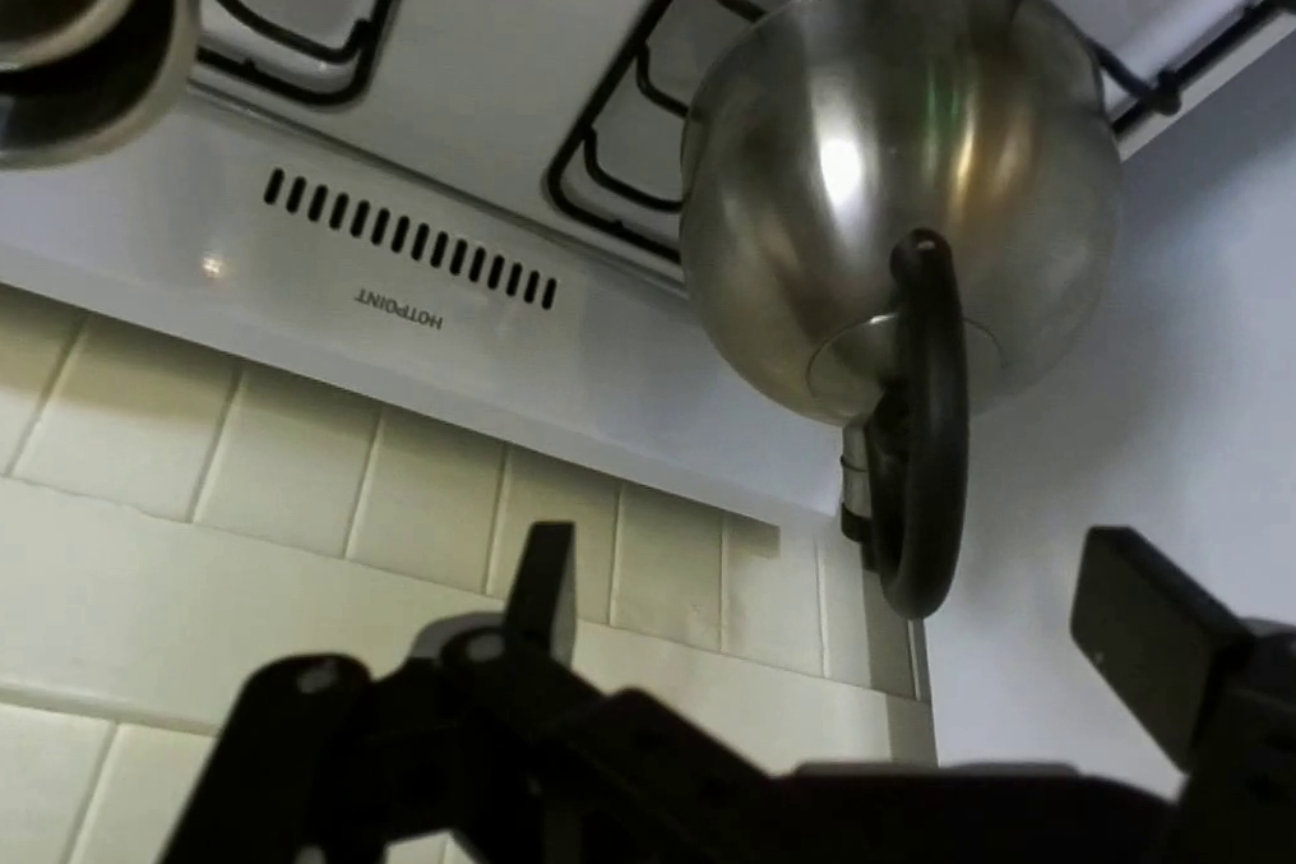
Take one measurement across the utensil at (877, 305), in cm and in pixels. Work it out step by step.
True size: about 15.9 cm
Opposite edges: (694, 305), (1092, 305)
Size in pixels = 1092 - 694 = 398 px
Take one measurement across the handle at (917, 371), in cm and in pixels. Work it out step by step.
True size: about 13.8 cm
Opposite edges: (917, 230), (917, 618)
Size in pixels = 618 - 230 = 388 px
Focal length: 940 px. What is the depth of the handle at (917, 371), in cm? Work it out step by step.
Distance from the camera = focal length * true size / size in pixels = 940 * 13.8 / 388 = 33.4 cm
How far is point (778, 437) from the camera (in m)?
0.581
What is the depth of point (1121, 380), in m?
0.547
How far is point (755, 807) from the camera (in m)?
0.082
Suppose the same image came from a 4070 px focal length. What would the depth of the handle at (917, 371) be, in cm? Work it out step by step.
Distance from the camera = focal length * true size / size in pixels = 4070 * 13.8 / 388 = 144.8 cm
